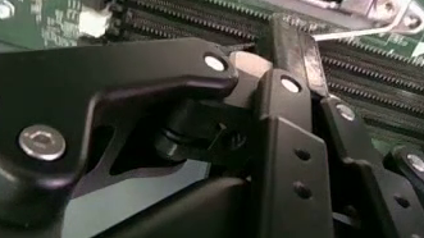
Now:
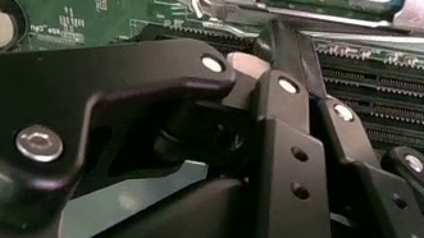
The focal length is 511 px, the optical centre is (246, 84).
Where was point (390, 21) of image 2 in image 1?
[338, 3]
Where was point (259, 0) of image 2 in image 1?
out of view
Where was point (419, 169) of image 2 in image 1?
on the gripper
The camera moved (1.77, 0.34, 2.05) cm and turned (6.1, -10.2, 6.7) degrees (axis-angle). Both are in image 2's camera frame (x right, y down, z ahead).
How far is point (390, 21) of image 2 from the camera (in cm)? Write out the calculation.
Match in image 1: (338, 3)
Lens distortion: small
Without the rotation = (338, 3) rotated by (-6.1, 10.2, -6.7) degrees = (427, 40)
Disparity in x = 427 - 390 = 37 px
Pixels from centre = 427 - 246 = 181 px
Depth = (focal length * move right - pixels from centre * move ahead) / disparity = (511 * 1.77 - 181 * 2.05) / 37 = (904.47 - 371.05) / 37 = 533.42 / 37 = 14.4 cm
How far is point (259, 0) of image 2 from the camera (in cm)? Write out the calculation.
Match in image 1: out of view, so can't triangulate
Depth by eye ~ 15.0 cm
